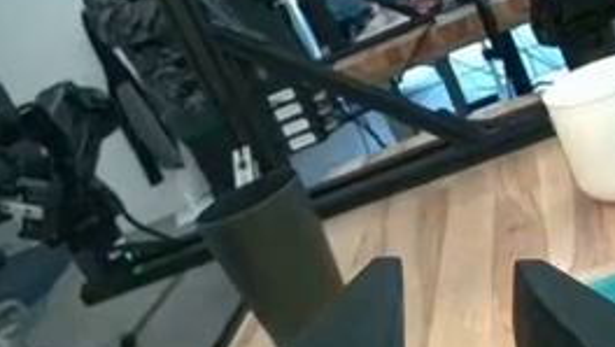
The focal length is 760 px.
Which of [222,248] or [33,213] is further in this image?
[33,213]

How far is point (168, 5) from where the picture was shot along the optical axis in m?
0.79

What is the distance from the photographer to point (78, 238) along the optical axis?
2.986 ft

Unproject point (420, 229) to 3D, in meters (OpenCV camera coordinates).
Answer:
(0.103, 0.050, 0.680)

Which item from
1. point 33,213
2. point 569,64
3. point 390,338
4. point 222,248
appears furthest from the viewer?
point 33,213

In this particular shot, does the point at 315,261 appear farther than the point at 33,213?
No

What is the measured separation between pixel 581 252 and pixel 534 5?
316 millimetres

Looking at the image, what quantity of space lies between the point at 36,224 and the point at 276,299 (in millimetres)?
482

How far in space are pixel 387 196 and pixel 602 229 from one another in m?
0.31

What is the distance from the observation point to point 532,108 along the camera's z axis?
2.563 feet

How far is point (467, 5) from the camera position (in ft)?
5.83

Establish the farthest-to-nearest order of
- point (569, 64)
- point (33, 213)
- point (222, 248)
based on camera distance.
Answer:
1. point (33, 213)
2. point (569, 64)
3. point (222, 248)

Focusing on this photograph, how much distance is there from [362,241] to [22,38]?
448.8cm

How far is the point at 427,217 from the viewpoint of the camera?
2.289 feet

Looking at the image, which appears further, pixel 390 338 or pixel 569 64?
pixel 569 64

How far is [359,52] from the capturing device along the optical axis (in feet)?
6.34

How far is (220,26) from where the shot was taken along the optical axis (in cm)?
79.8

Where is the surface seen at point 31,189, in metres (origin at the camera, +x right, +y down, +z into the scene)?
(-0.297, 0.017, 0.874)

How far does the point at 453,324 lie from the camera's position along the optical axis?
0.50 metres

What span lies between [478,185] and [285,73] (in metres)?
0.23

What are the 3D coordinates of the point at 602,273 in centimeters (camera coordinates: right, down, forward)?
(18.9, 6.4, 46.9)

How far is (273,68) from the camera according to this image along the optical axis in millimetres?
792

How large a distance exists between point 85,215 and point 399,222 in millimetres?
387
